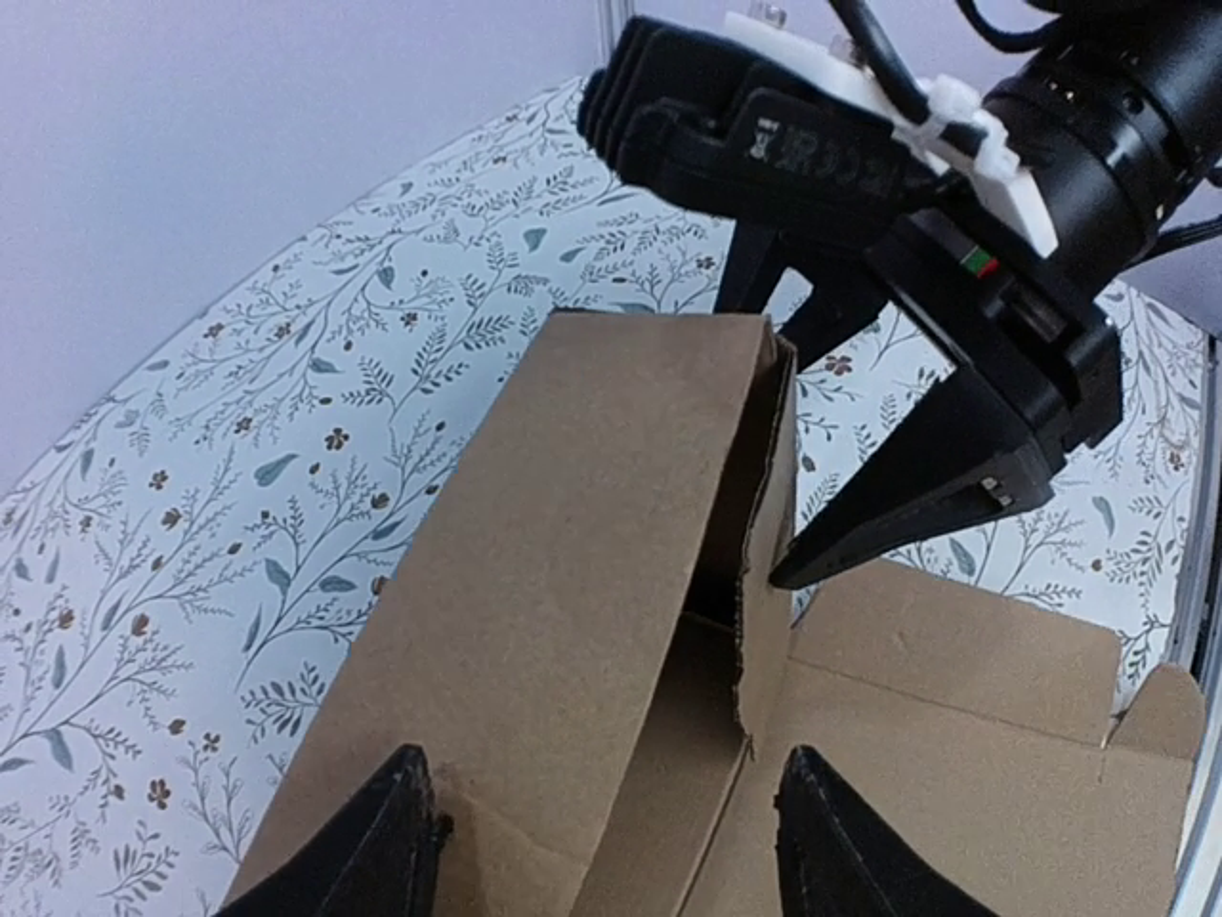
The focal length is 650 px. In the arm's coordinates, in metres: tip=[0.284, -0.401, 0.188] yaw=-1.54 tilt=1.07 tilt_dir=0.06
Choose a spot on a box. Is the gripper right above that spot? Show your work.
Box: at (587, 654)
Going straight down, the gripper lands at: (609, 787)
Offset right in the picture: about -0.004 m
Offset up in the picture: about 0.024 m
Picture right, in the arm's axes = (cos(yaw), sin(yaw)) = (cos(-1.54), sin(-1.54)) = (0.031, -1.000)
Picture up, in the arm's axes = (-sin(yaw), cos(yaw)) = (1.000, 0.031)
Move = offset right * picture right + offset up * picture up = -0.004 * (0.031, -1.000) + 0.024 * (1.000, 0.031) = (0.024, 0.005) m
New position = tip + move = (0.284, -0.401) + (0.024, 0.005) = (0.308, -0.396) m
Length of the move = sqrt(0.024^2 + 0.005^2) = 0.025 m
Lined up (within 0.02 m)? 0.025 >= 0.02, so no
